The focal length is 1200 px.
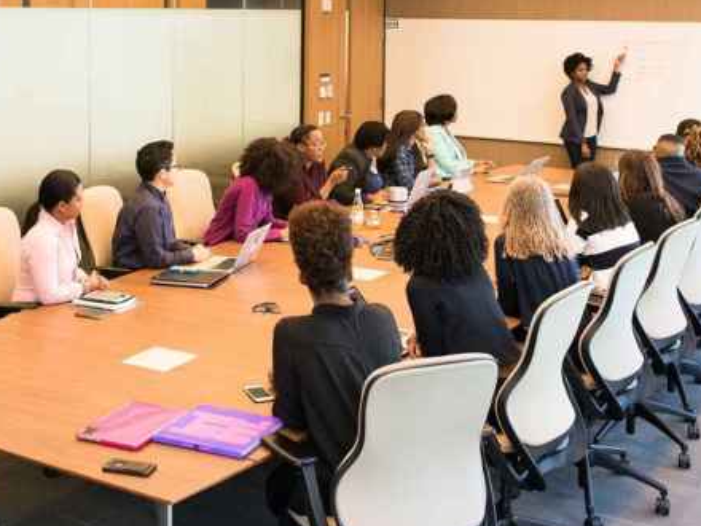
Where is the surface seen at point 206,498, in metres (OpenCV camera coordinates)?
(-0.56, 0.91, 4.66)

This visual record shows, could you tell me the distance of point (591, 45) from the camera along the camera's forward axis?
11.2m

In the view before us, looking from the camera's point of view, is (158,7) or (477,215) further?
(158,7)

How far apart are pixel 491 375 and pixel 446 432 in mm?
194

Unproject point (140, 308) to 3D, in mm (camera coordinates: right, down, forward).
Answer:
(-847, 184, 4829)

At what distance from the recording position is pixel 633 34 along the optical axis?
1100 centimetres

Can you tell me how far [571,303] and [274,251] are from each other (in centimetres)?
252

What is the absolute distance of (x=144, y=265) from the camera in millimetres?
5606

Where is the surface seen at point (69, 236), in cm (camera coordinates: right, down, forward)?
(-120, -11, 507)

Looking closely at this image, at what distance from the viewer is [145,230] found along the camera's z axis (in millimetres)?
5553

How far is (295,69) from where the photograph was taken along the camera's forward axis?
10.7m

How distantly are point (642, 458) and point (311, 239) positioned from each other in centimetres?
250

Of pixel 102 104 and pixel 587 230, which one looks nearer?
pixel 587 230

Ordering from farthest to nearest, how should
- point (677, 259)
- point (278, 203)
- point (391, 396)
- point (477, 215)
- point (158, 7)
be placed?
point (158, 7) → point (278, 203) → point (677, 259) → point (477, 215) → point (391, 396)

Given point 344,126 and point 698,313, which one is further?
point 344,126

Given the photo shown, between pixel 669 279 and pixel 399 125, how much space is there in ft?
10.5

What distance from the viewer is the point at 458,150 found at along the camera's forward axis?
8924 millimetres

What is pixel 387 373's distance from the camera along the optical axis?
2984 mm

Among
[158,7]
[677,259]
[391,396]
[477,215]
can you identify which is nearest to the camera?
[391,396]

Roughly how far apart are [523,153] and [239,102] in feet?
10.5

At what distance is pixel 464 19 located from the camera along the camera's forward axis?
38.5 feet

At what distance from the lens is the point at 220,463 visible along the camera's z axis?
3.26 metres

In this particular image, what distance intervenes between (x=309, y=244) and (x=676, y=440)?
97.5 inches
